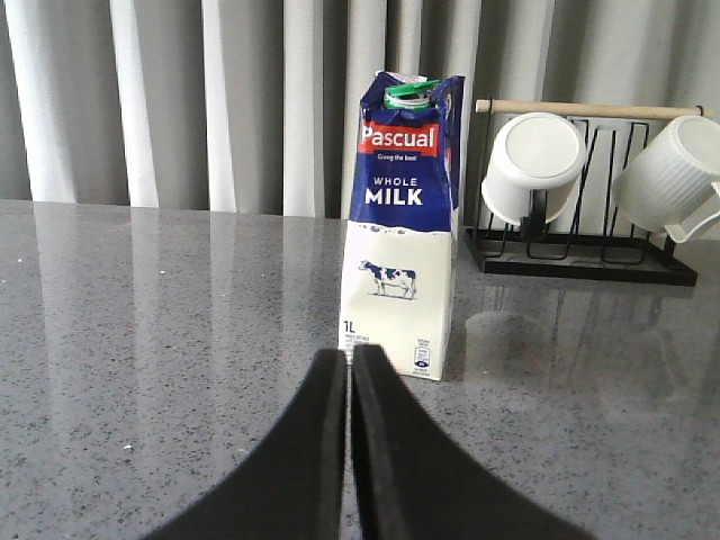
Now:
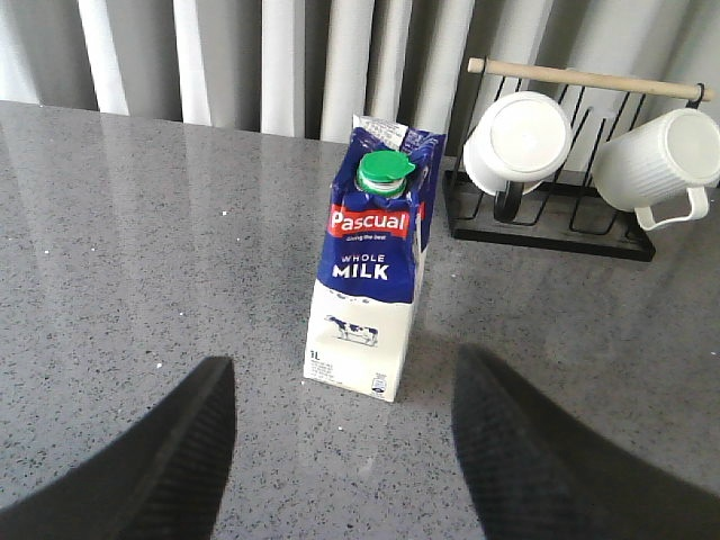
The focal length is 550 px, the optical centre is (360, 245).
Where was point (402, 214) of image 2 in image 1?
[430, 127]
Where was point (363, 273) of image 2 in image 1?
[397, 200]
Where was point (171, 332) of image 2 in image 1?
[194, 333]
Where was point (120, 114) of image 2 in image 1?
[151, 206]
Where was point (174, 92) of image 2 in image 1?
[203, 188]
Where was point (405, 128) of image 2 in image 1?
[425, 80]
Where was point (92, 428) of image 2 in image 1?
[103, 399]
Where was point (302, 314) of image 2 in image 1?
[331, 321]
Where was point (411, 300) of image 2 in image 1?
[449, 228]
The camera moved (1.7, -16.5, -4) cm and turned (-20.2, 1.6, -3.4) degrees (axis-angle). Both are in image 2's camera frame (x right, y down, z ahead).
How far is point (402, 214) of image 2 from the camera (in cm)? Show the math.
Match in image 1: (430, 127)
Lens distortion: small
With the camera's turn undone = (430, 127) rotated by (20.2, -1.6, 3.4) degrees = (438, -97)
Parallax in y = -97 - 214 = -311 px
Pixels from centre = -97 - 245 = -342 px
Depth = (focal length * move down - pixels from centre * move ahead) / parallax = (550 * (-16.5) - (-342) * (-4)) / (-311) = (-9075 - 1368) / (-311) = -10443 / (-311) = 33.6 cm
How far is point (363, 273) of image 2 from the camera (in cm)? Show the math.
Match in image 1: (397, 200)
Lens distortion: small
With the camera's turn undone = (397, 200) rotated by (20.2, -1.6, 3.4) degrees = (393, -8)
Parallax in y = -8 - 273 = -281 px
Pixels from centre = -8 - 245 = -253 px
Depth = (focal length * move down - pixels from centre * move ahead) / parallax = (550 * (-16.5) - (-253) * (-4)) / (-281) = (-9075 - 1012) / (-281) = -10087 / (-281) = 35.9 cm
